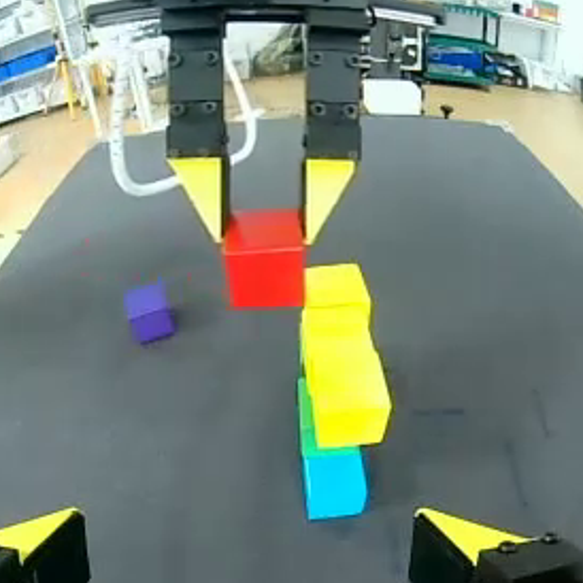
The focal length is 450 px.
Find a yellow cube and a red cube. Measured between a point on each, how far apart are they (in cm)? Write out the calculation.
Yellow cube: at (347, 386), depth ≈ 18.5 cm
Red cube: at (262, 245), depth ≈ 16.9 cm
Gap across the image ≈ 6.5 cm
Depth gap = 18.5 − 16.9 = 1.6 cm
Total distance = √(gap across the image² + depth gap²) = √(6.5² + 1.6²) = 6.7 cm
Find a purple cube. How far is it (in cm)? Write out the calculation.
Location: (150, 311)
Edges: (140, 286), (158, 338)
Size in pixels = √((158 − 140)² + (338 − 286)²) = 55 px
True size ≈ 4.2 cm
Depth = focal length × true size / size in pixels = 450 × 4.2 / 55 = 34.4 cm
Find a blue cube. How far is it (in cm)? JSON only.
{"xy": [332, 471], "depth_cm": 22.1}
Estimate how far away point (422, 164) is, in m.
0.495
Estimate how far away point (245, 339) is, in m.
0.331
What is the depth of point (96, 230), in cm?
45.9
